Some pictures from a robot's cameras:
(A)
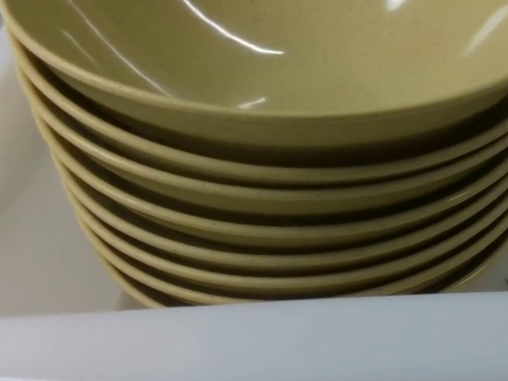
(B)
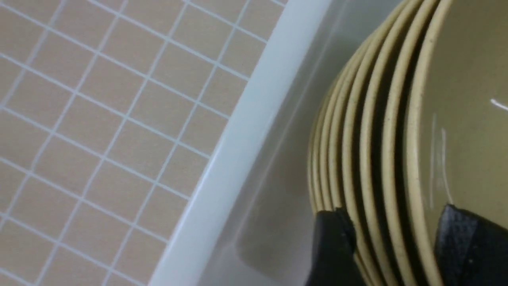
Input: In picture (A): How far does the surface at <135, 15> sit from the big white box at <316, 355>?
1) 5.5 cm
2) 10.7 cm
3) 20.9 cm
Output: 3
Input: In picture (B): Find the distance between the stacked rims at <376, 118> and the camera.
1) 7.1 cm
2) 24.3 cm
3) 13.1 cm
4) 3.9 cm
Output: 3
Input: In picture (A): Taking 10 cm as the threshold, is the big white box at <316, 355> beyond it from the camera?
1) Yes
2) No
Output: 1
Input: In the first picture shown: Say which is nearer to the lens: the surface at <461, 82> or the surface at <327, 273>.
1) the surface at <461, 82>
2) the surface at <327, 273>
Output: 2
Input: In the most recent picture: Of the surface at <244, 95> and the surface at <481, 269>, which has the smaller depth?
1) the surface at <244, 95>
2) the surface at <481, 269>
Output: 2
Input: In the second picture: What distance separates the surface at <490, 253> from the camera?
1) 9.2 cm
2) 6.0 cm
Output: 1
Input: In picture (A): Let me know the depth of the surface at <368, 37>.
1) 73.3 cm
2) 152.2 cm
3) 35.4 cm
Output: 3
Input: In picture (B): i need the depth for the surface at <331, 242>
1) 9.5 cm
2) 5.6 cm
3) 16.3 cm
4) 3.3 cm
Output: 1
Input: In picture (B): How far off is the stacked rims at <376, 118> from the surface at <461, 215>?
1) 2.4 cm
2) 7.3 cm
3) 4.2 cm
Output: 3
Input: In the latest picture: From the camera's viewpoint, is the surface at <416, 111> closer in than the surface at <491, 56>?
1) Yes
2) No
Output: 1
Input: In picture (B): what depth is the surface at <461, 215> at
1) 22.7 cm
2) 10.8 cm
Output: 2
